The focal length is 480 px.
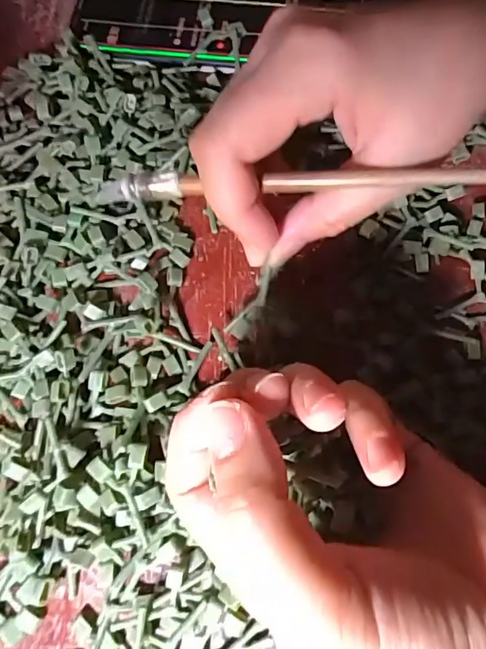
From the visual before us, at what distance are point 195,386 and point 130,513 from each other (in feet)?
0.179

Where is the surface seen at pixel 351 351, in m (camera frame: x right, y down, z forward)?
(0.052, 0.011, 0.218)

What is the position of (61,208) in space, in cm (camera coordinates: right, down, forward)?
(-8.5, -5.9, 24.9)

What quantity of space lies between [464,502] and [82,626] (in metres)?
0.159

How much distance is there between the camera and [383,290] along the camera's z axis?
0.222 metres

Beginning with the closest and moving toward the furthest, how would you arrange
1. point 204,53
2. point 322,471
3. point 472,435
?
point 322,471
point 472,435
point 204,53

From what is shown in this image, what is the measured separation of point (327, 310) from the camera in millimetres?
224

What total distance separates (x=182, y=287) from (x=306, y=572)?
5.95 inches

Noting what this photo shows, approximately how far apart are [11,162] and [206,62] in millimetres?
113

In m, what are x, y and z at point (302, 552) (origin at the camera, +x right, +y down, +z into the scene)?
(0.016, 0.053, 0.121)

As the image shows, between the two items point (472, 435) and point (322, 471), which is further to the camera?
point (472, 435)

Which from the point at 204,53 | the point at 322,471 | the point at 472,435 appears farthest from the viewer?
the point at 204,53

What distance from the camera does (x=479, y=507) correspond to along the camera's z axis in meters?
0.147

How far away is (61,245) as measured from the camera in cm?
24.7

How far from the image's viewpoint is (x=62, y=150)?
0.247m

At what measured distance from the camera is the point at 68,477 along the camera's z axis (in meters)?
0.212

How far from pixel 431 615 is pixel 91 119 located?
25.6 cm

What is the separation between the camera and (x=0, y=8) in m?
0.298

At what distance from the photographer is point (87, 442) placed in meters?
0.225

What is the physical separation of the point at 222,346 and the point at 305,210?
73 mm

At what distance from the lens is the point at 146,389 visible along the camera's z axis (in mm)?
228
